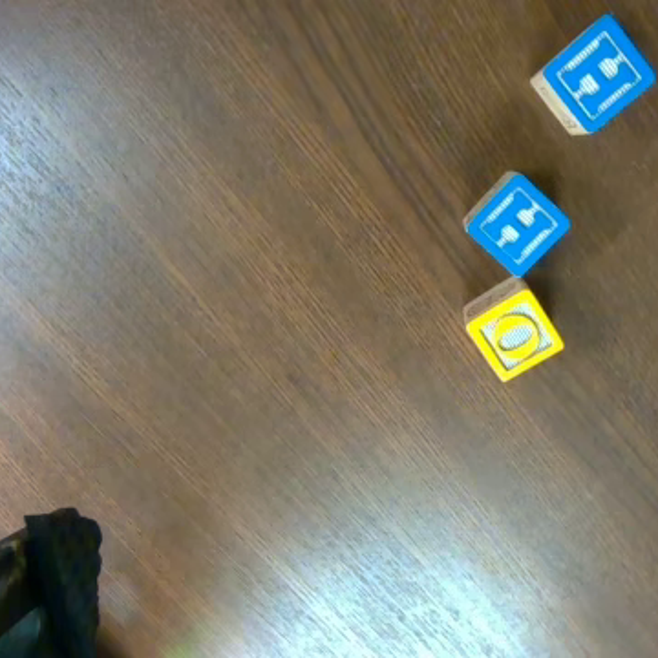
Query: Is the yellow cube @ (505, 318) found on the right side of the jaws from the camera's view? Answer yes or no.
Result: yes
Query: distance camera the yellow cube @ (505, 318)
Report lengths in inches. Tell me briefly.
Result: Estimated at 9.6 inches.
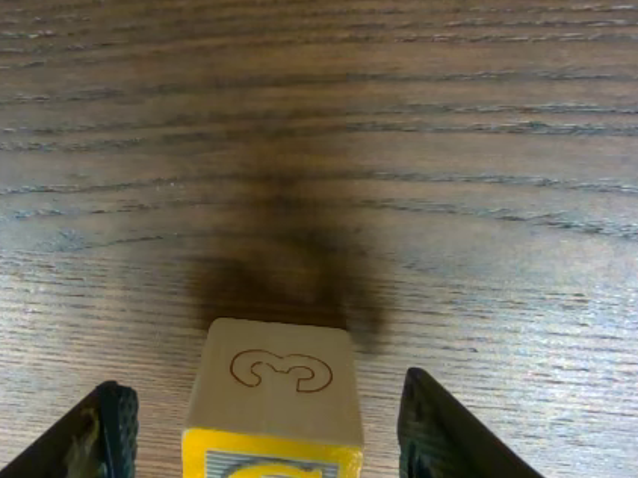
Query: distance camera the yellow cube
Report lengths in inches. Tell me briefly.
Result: Estimated at 3.1 inches.
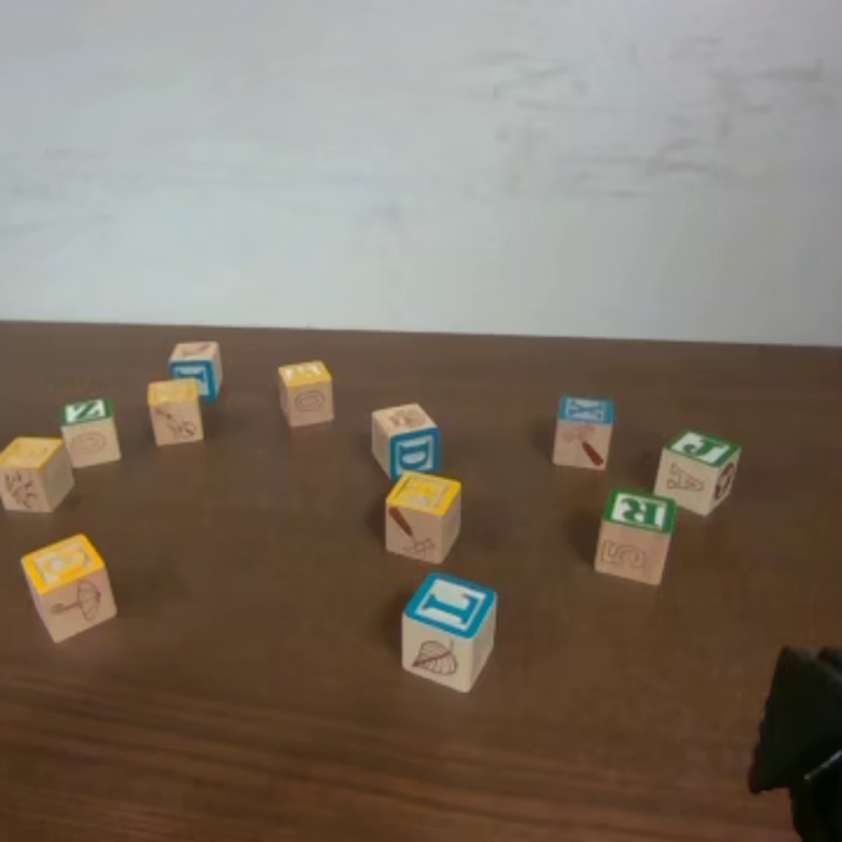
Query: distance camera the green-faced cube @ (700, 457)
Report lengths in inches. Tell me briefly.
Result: Estimated at 16.2 inches.
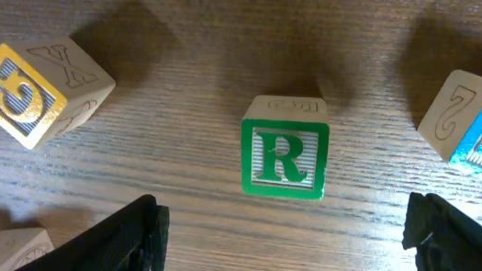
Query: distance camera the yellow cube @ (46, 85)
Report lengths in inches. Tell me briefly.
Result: Estimated at 4.2 inches.
